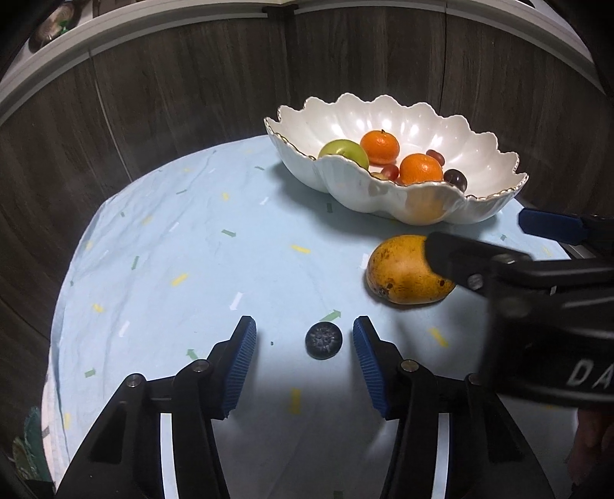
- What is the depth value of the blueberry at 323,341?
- About 0.125 m
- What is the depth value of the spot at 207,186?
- About 0.258 m
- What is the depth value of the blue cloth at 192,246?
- About 0.192 m
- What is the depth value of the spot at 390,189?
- About 0.135 m
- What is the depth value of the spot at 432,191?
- About 0.119 m
